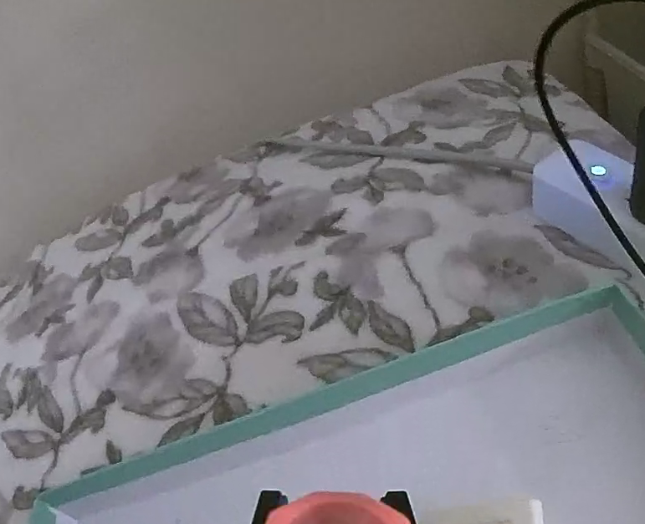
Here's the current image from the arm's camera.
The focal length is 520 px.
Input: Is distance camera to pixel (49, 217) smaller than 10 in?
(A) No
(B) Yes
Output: A
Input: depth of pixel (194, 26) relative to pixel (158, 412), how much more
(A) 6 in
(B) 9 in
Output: A
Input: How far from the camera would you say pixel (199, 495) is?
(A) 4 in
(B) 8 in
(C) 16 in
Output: B
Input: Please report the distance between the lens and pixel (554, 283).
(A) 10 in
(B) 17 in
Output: A
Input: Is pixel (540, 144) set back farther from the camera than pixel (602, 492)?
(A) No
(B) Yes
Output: B
